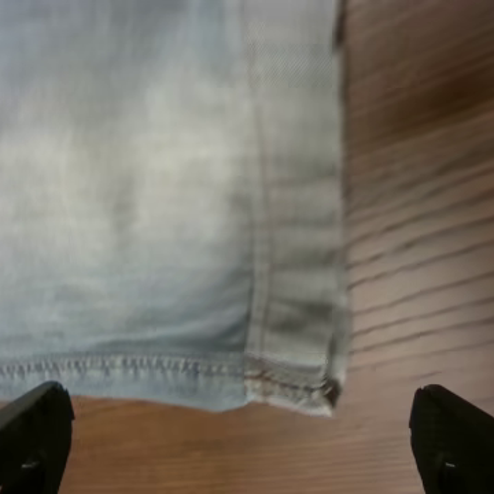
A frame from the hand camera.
Query: What left-right shift would put the TCP in line with the denim shorts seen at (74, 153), in inches? Leave out the unit. Count right as positive.
Result: -2.6
Query: From the hand camera, give the denim shorts's vertical offset from the gripper centerline. [inches] Leave out the unit. Positive means up.
Result: 1.2
Query: What is the depth gap between the gripper fingertips and the denim shorts, along the approach direction only, in inches? Leave out the unit.
Result: 4.0
